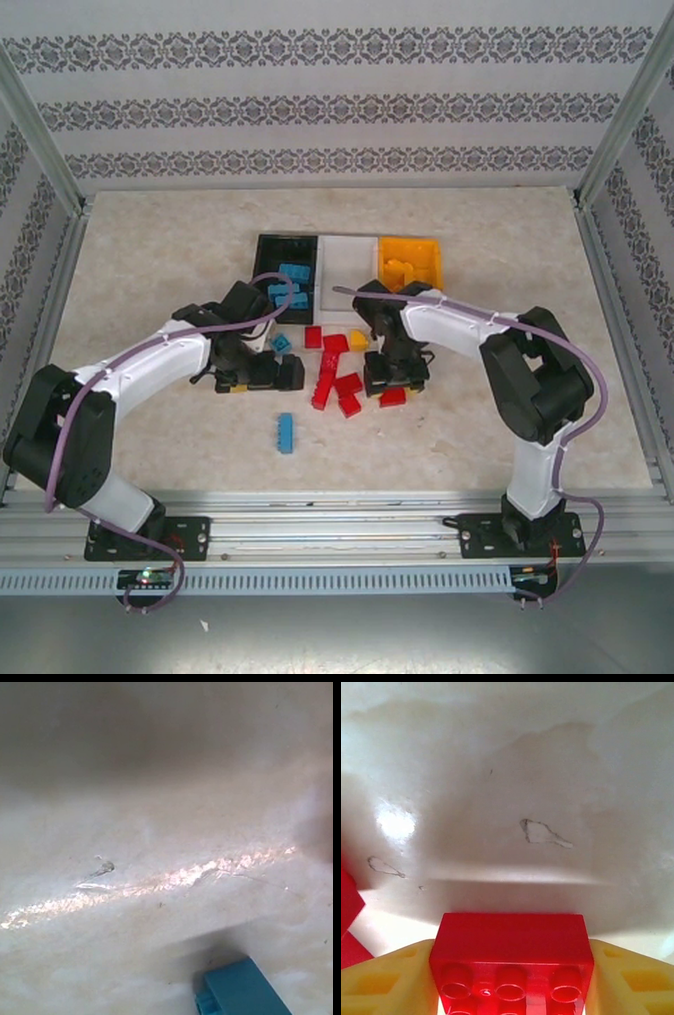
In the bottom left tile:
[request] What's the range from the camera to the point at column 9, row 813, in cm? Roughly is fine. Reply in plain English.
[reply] The distance between the lens and the point at column 9, row 813 is 13 centimetres.
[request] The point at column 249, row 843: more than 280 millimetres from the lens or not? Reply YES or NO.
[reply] NO
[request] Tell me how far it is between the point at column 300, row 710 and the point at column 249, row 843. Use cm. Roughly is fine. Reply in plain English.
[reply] The real-world distance between the point at column 300, row 710 and the point at column 249, row 843 is approximately 5 centimetres.
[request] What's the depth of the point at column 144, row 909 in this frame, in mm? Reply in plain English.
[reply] The estimated depth of the point at column 144, row 909 from the camera is 147 millimetres.
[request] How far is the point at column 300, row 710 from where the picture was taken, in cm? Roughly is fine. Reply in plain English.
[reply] The distance between the lens and the point at column 300, row 710 is 14 centimetres.
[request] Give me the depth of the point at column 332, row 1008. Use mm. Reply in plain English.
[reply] The point at column 332, row 1008 is at a depth of 188 millimetres.
